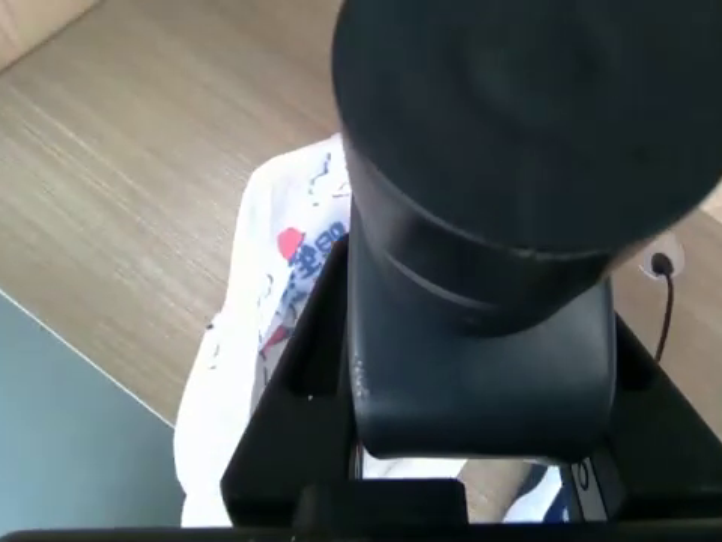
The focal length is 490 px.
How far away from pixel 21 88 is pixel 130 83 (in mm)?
85

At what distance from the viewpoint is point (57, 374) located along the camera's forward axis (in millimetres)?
375

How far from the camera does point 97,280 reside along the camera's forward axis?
397 millimetres

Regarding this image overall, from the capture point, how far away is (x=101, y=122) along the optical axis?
435 millimetres

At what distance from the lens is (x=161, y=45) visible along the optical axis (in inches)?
18.18

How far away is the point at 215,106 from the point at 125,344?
21.9cm

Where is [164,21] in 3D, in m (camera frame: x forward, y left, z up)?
(0.469, 0.181, 0.232)

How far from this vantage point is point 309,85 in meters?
0.465

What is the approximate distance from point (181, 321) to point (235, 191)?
0.383ft

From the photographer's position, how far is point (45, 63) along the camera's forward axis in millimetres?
446

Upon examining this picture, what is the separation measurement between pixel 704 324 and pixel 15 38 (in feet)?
2.260

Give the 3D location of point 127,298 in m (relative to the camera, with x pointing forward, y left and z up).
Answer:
(0.394, 0.180, -0.022)

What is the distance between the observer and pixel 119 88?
1.463ft

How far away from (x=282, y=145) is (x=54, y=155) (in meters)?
0.184

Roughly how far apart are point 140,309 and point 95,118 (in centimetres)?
17.5

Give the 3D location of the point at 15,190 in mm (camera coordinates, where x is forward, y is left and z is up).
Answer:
(412, 274, 64)

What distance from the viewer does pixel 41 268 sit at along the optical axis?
15.58 inches

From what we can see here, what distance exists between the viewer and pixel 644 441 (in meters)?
0.074
